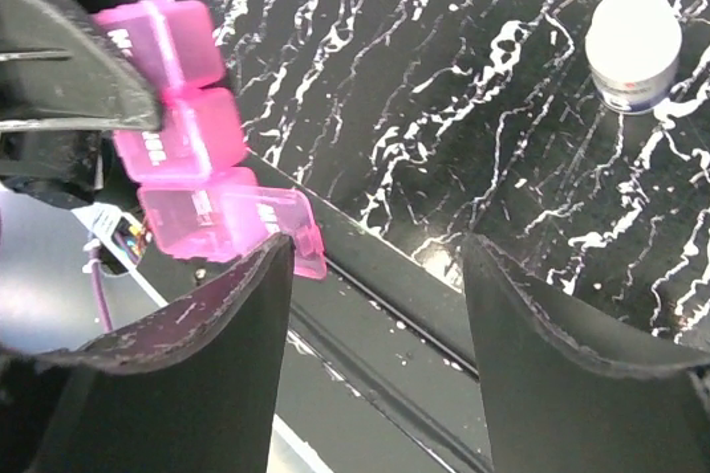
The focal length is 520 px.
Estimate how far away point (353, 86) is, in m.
0.460
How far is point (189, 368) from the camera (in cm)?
7.2
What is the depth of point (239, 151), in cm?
17.1
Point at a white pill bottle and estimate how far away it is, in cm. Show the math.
Pixel: (635, 37)
Edges: (586, 35), (677, 62)
Span in pixels = √((677 − 586)² + (62 − 35)²) = 95 px
Actual span ≈ 5.2 cm
Distance from the camera = focal length × actual span / span in pixels = 520 × 5.2 / 95 = 28.5 cm
